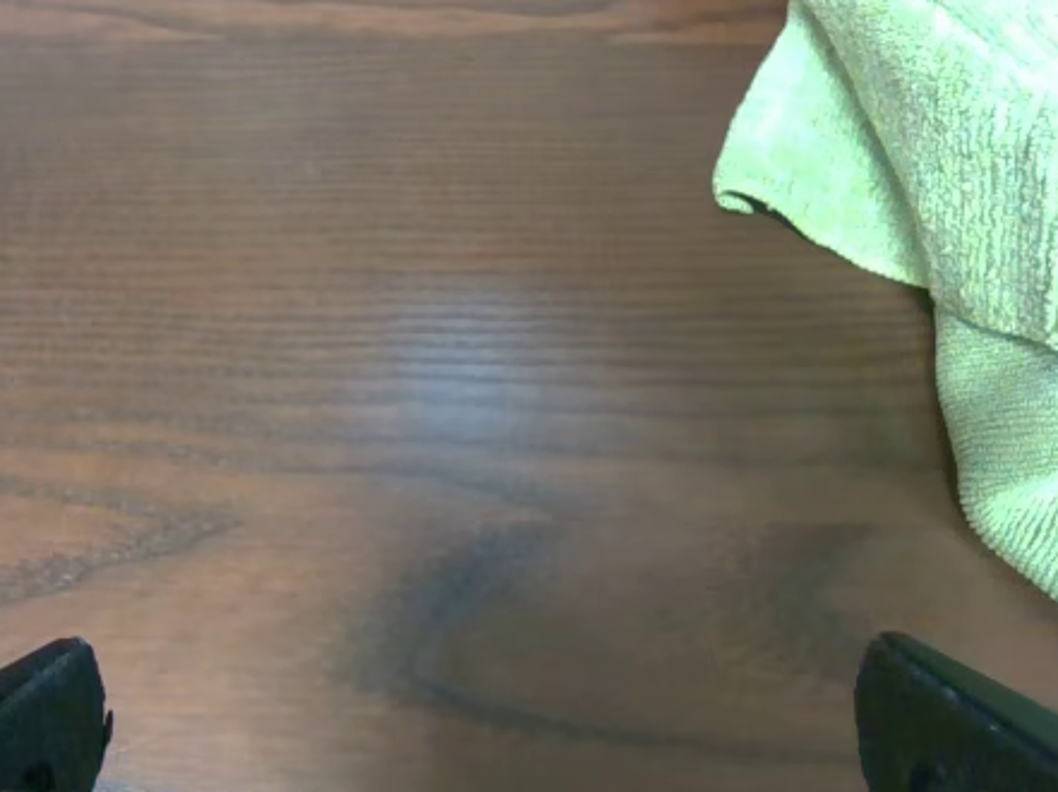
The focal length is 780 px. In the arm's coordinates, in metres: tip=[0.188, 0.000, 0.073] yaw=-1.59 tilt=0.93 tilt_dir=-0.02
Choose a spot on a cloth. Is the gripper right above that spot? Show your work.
Cloth: at (984, 135)
Spot straight below the gripper: (467, 759)
Error right in the picture ≈ 0.118 m
Error up in the picture ≈ 0.126 m
Picture right, in the arm's axes = (cos(yaw), sin(yaw)) = (cos(-1.59), sin(-1.59)) = (-0.019, -1.000)
Picture up, in the arm's axes = (-sin(yaw), cos(yaw)) = (1.000, -0.019)
Move = error right · picture right + error up · picture up = 0.118 · (-0.019, -1.000) + 0.126 · (1.000, -0.019) = (0.124, -0.120) m
New position = tip + move = (0.188, 0.000) + (0.124, -0.120) = (0.312, -0.120) m
Length of the move = √(0.124² + (-0.120)²) = 0.173 m
Lined up (within 0.02 m)? 0.173 ≥ 0.02, so no
